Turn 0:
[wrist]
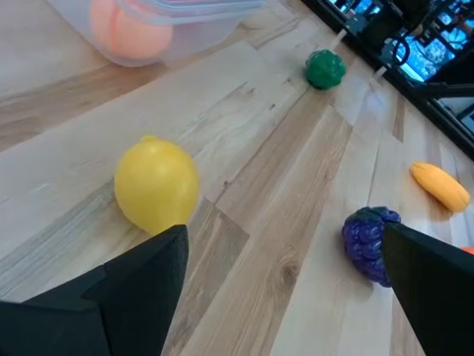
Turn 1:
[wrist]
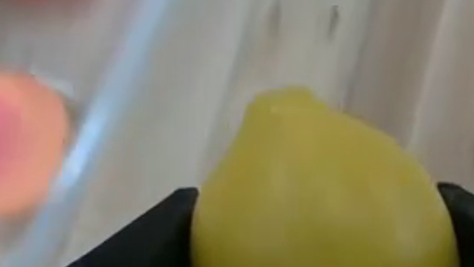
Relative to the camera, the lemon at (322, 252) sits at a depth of 7.9 cm.
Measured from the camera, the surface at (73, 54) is 24.2 cm away.
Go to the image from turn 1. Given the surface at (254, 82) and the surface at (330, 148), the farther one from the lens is the surface at (254, 82).
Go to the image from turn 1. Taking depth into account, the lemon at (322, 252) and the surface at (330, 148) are 1.6 cm apart.
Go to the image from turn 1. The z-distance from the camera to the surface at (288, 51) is 25.4 cm.
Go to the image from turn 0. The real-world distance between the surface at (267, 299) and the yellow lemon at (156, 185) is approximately 9.9 cm.
